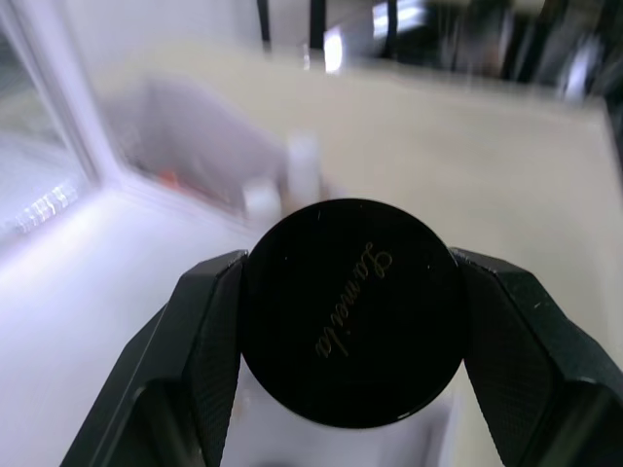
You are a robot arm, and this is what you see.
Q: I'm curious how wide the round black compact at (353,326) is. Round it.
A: 5 centimeters
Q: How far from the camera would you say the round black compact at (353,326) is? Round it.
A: 8 centimeters
